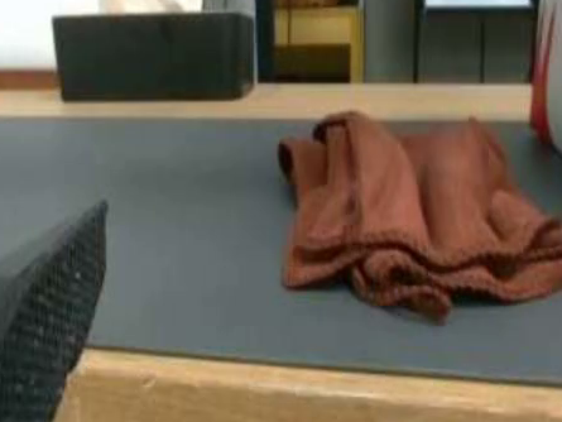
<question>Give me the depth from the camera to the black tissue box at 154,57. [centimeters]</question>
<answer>about 76.4 cm</answer>
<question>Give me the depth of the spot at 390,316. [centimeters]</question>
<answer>about 23.8 cm</answer>
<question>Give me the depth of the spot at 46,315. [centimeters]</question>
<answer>about 9.7 cm</answer>
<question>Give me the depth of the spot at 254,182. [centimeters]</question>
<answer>about 42.2 cm</answer>
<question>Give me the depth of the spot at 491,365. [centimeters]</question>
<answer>about 20.5 cm</answer>
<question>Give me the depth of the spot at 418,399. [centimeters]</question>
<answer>about 19.5 cm</answer>
